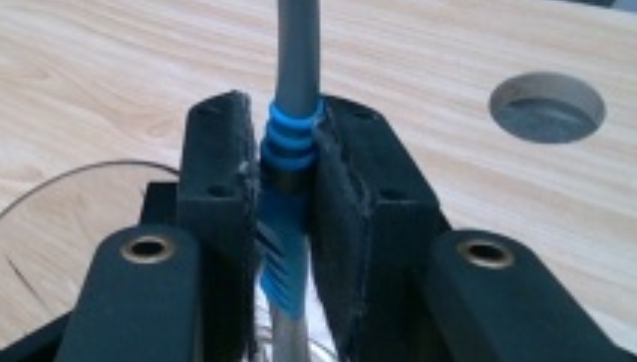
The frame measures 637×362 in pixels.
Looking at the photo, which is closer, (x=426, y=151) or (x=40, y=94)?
(x=426, y=151)

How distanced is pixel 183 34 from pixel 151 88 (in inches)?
2.08

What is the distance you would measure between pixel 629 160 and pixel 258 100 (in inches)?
6.96

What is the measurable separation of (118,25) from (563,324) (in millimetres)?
408

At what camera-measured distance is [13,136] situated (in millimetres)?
358

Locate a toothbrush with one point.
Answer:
[288,40]

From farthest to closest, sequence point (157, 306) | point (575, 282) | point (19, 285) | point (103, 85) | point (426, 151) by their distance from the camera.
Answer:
1. point (103, 85)
2. point (426, 151)
3. point (575, 282)
4. point (19, 285)
5. point (157, 306)

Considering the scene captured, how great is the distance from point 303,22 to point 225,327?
40mm

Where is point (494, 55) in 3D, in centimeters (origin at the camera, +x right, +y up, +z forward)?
(9.1, 6.7, 35.3)

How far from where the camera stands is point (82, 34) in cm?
42.1

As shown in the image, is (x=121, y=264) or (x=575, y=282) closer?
(x=121, y=264)

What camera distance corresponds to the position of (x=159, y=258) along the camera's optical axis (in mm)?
70

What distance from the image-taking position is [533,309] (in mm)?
67

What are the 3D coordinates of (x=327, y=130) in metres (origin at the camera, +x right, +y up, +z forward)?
(0.001, 0.007, 0.094)

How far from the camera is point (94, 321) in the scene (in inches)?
2.35

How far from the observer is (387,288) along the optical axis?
0.081m

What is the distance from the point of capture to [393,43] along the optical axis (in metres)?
0.371

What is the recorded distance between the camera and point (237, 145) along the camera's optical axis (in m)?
0.089
